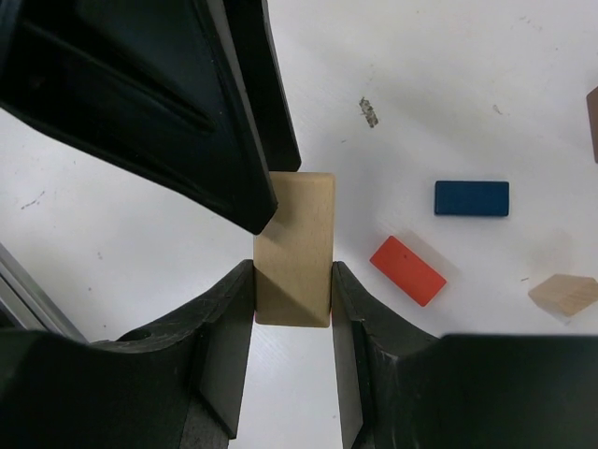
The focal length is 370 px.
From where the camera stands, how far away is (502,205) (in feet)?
1.01

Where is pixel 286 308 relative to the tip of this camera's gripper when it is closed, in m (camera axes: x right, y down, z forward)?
(-0.002, 0.014, -0.009)

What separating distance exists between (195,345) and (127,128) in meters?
0.07

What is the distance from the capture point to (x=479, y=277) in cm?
32.0

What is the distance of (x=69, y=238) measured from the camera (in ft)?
1.42

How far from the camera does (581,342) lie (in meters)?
0.03

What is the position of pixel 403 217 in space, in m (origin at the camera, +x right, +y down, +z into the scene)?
(0.089, -0.004, 0.340)

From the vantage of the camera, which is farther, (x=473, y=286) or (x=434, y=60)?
(x=434, y=60)

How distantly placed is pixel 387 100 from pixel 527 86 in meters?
0.12

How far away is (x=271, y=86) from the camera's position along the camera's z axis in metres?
0.15

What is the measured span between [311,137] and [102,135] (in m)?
0.28

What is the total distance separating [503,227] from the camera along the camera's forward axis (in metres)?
0.32

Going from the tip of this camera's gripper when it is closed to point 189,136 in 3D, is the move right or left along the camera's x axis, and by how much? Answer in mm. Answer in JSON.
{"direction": "left", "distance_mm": 28}

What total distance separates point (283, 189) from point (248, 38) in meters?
0.07

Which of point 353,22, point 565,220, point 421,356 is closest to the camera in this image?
point 421,356

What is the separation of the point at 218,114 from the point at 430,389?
8.8cm

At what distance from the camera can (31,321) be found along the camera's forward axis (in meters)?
0.43

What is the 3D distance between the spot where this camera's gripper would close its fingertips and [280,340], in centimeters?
23.1

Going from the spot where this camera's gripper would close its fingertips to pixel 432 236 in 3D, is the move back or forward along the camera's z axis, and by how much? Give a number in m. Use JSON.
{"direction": "forward", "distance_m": 0.184}

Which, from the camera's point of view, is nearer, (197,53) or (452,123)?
(197,53)

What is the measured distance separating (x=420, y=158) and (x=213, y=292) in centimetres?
28.2

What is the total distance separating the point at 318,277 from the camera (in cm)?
13.6

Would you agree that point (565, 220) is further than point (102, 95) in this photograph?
Yes

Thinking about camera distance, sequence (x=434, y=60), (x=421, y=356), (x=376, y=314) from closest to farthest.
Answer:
(x=421, y=356), (x=376, y=314), (x=434, y=60)

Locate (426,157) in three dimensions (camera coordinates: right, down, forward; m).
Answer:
(0.111, -0.059, 0.340)

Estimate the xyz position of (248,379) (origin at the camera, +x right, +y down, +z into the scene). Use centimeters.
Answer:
(-5.9, 15.6, 36.3)

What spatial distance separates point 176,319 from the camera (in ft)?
0.28
